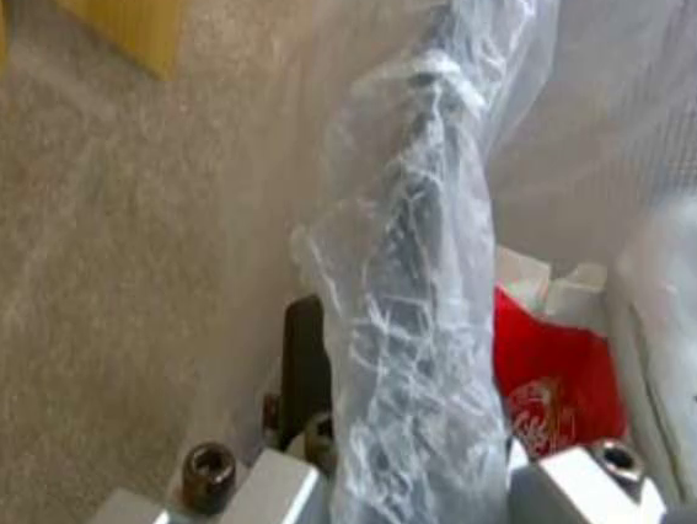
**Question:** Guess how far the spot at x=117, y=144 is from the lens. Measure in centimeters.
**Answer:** ~52.5 centimeters

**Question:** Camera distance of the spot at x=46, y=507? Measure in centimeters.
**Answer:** ~41.7 centimeters

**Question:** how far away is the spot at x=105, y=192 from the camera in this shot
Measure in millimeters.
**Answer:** ~507 millimeters

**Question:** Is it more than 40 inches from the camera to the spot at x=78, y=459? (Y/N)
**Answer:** N

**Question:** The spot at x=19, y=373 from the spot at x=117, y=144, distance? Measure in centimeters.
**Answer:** ~17.3 centimeters

